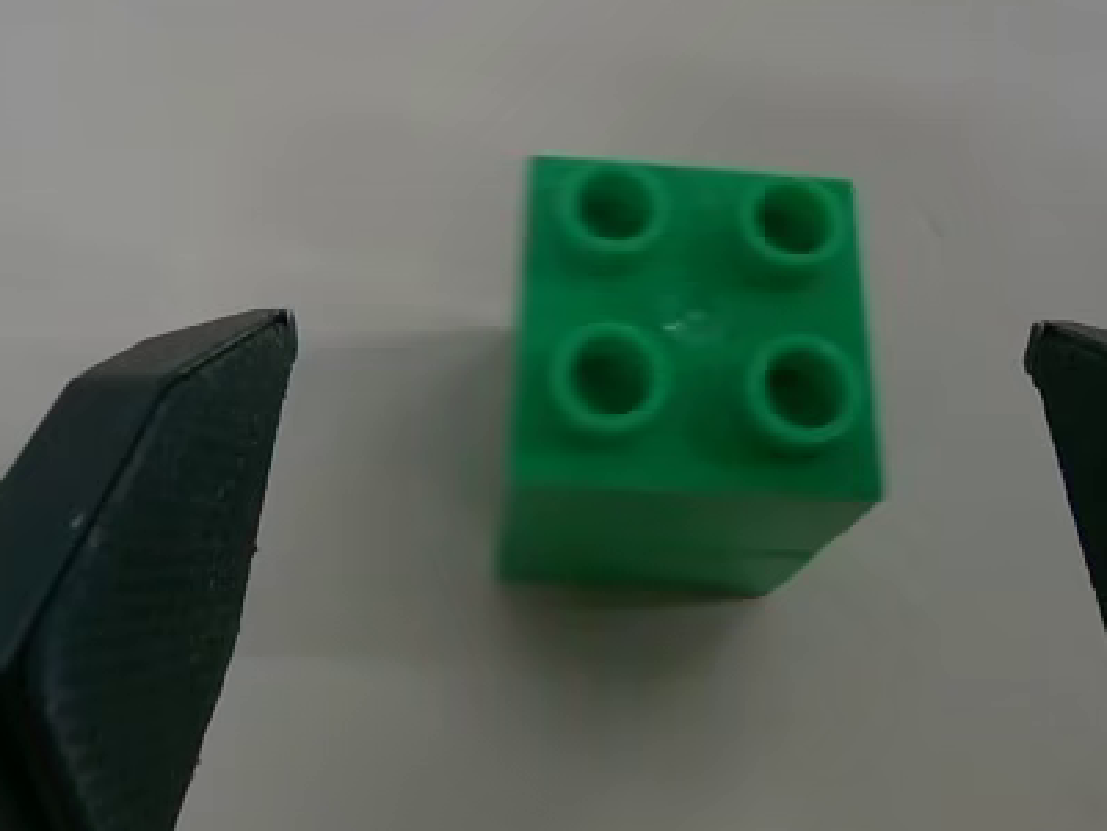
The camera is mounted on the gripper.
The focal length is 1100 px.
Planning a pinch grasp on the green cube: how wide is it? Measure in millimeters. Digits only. 31
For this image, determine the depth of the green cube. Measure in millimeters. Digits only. 92
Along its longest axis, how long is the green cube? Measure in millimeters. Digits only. 44
